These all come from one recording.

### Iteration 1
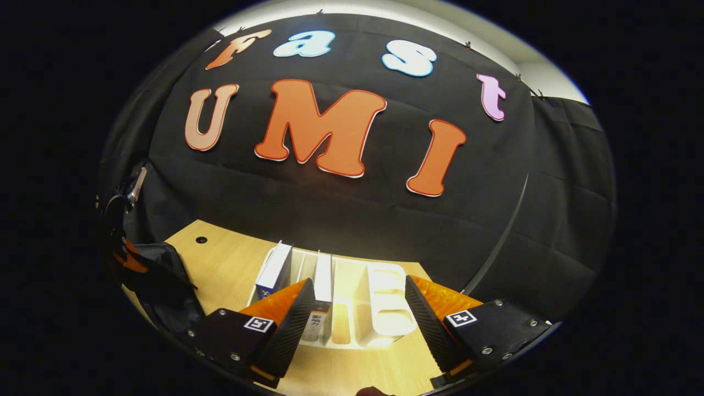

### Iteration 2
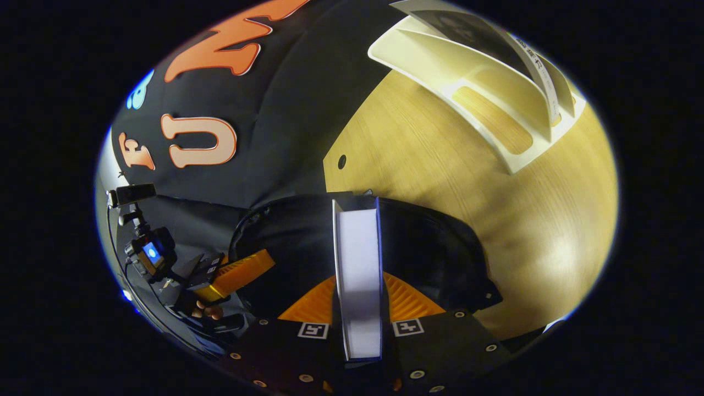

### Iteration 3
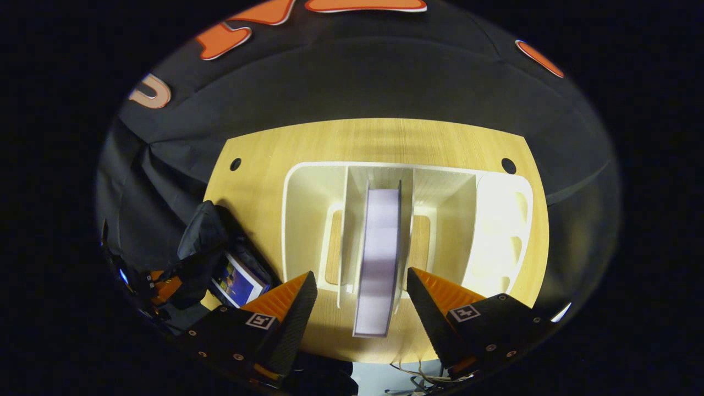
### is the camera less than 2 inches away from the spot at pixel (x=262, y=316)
No.

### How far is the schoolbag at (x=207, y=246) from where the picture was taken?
13.4 inches.

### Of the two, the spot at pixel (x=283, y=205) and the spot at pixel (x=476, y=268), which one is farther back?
The spot at pixel (x=283, y=205).

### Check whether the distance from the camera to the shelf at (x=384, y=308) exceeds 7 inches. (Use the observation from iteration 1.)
Yes.

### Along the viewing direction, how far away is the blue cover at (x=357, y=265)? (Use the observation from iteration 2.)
4.6 inches.

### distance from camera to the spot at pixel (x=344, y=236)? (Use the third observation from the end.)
26.1 inches.

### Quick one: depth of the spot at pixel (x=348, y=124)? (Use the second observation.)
23.9 inches.

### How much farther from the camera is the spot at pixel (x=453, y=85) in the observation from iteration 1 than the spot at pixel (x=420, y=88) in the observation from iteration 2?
4.2 inches.

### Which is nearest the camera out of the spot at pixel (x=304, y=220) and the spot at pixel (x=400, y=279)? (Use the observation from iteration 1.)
The spot at pixel (x=400, y=279).

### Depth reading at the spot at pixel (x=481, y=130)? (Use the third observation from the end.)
19.1 inches.

